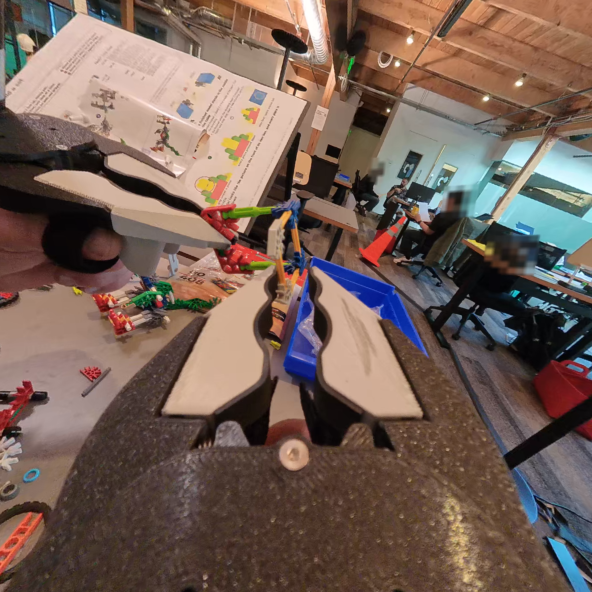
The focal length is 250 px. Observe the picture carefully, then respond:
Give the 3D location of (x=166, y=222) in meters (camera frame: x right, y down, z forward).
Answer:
(-0.075, -0.042, 0.144)

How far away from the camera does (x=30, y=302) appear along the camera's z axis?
35.5cm

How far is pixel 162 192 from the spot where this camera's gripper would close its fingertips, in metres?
0.10

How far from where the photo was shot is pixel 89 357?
31.7 cm

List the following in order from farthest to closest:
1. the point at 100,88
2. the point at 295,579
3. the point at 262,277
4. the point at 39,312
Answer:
the point at 100,88, the point at 39,312, the point at 262,277, the point at 295,579

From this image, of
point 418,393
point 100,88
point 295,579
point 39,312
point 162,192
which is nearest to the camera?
point 295,579

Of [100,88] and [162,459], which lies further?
[100,88]

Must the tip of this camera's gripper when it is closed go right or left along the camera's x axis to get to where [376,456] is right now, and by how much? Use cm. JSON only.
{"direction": "right", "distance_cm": 1.6}

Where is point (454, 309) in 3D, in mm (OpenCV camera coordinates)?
(1403, 116, 2201)

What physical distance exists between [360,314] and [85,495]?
8.8 cm

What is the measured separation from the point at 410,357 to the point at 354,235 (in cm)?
482.9

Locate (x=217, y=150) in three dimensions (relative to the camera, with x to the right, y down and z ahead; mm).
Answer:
(-127, -234, 401)

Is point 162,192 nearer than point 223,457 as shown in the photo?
No

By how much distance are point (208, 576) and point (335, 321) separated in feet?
0.23

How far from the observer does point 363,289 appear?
0.60 metres

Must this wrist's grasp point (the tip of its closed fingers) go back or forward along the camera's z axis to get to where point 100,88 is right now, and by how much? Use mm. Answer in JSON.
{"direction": "forward", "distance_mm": 235}

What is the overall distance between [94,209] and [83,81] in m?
0.47

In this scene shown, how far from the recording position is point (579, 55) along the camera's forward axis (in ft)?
12.02

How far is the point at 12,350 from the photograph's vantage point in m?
0.29

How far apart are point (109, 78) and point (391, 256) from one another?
14.140ft

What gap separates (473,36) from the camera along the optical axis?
157.60 inches

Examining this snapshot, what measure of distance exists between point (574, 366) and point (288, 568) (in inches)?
126.92

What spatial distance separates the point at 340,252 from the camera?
3435mm

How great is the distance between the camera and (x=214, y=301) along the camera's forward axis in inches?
17.59

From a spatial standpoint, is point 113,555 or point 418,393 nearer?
point 113,555

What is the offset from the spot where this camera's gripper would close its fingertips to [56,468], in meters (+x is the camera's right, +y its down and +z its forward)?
(-0.215, 0.170, 0.070)

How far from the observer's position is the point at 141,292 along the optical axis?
38.7 centimetres
